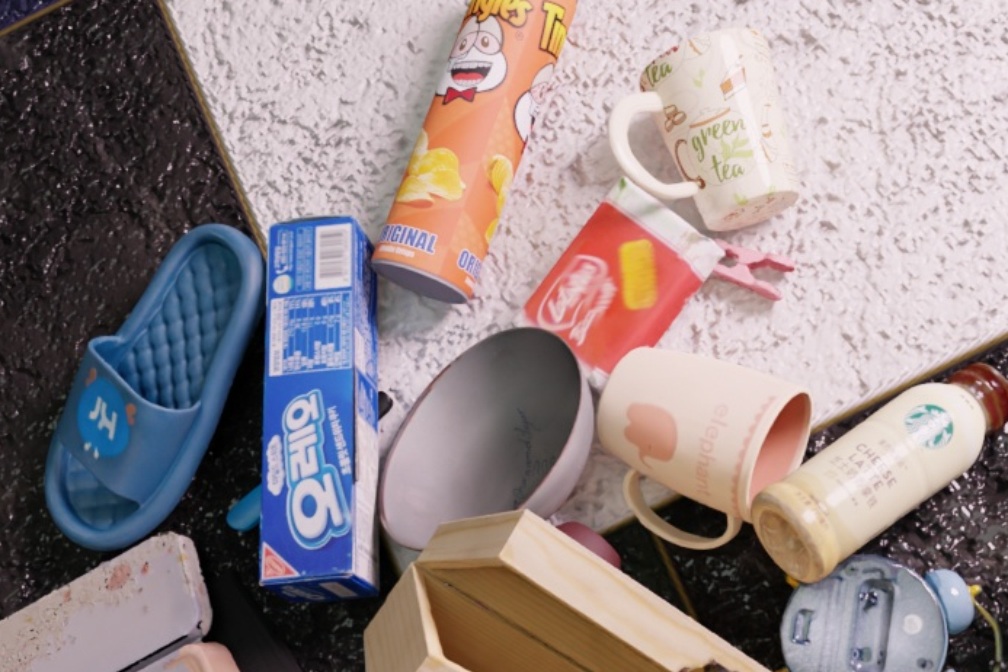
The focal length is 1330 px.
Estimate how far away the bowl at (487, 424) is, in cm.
76.4
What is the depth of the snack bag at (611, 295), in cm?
79.3
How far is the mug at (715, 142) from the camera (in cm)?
78.2
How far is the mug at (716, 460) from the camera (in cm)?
76.0
